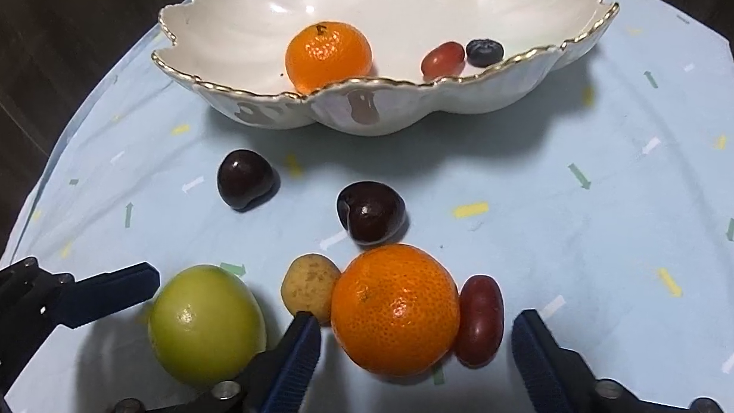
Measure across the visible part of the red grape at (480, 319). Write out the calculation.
True span ~ 3.5 cm
Endpoints: (473, 368), (487, 276)
Span in the image = sqrt((487 - 473)**2 + (368 - 276)**2) = 93 px
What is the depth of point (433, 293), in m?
0.113
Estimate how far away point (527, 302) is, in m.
0.139
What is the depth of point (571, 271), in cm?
14.4
